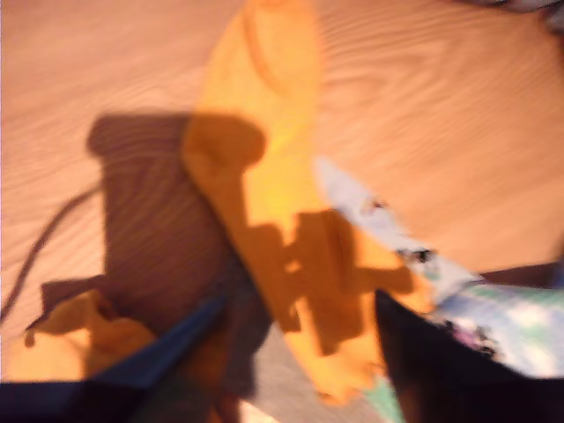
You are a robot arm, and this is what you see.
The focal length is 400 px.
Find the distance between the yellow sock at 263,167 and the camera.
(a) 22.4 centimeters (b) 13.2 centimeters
a
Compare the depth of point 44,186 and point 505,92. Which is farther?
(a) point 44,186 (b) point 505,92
b
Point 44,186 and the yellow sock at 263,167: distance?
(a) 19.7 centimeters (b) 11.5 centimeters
b
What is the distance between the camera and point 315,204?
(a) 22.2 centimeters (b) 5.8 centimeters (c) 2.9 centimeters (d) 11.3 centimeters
a
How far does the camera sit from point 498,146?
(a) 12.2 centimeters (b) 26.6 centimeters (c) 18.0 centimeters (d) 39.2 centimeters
b
